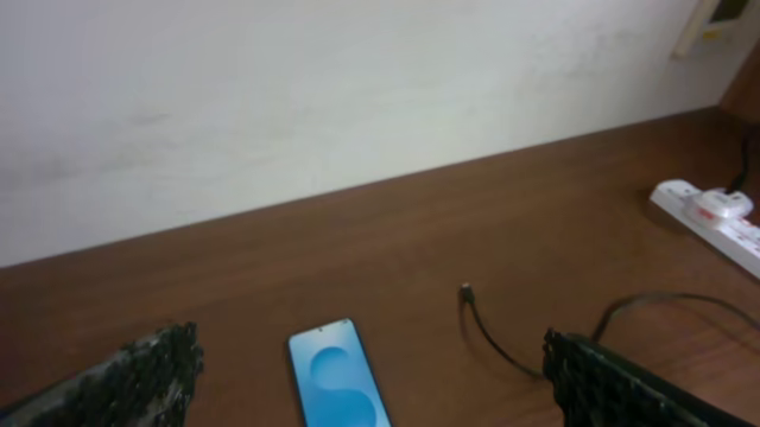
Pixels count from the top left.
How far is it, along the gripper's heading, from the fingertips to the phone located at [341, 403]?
Moving straight along its axis, the tool tip reaches the level of the phone located at [341, 403] after 18.1 centimeters.
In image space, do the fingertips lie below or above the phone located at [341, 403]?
In the frame, the fingertips are above the phone located at [341, 403].
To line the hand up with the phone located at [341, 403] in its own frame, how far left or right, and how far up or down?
The alignment correction needed for the phone located at [341, 403] in the gripper frame is 3.8 centimeters left and 25.5 centimeters down.
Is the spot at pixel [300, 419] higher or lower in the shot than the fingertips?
In the shot, the spot at pixel [300, 419] appears lower than the fingertips.
